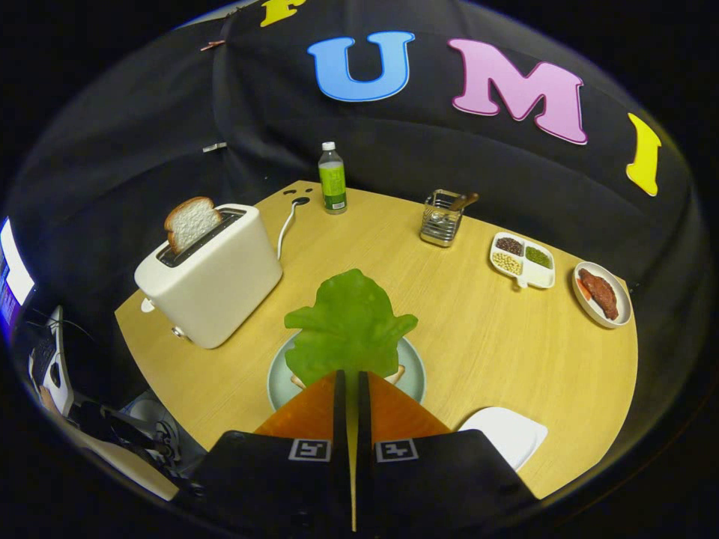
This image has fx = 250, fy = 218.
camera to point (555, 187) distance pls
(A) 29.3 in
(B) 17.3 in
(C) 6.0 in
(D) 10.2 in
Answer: B
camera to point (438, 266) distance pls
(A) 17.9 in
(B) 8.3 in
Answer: A
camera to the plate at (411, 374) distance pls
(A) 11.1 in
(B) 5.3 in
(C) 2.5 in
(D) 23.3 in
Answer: A
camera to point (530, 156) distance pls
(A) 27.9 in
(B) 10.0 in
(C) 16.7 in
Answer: C
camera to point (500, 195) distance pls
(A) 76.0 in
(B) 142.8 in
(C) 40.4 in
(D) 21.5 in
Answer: D
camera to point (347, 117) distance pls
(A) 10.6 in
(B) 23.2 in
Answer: B
